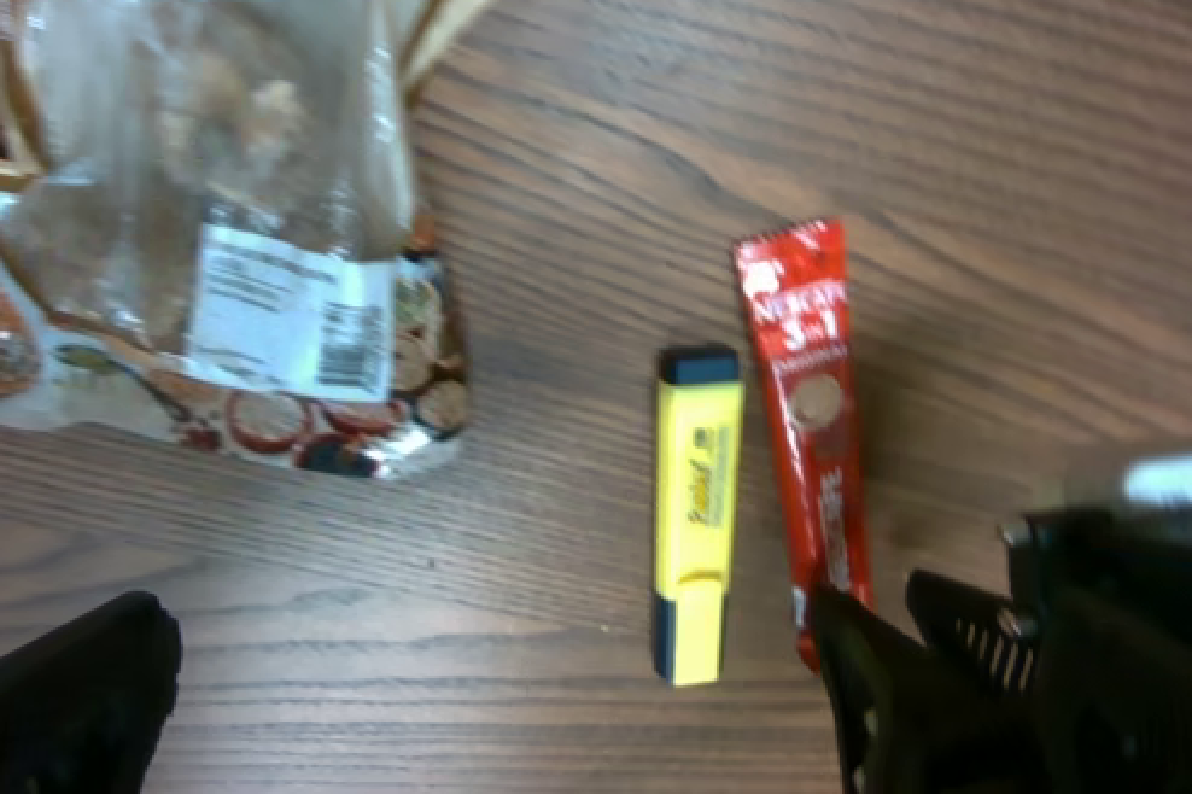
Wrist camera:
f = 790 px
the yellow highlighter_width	24 millimeters
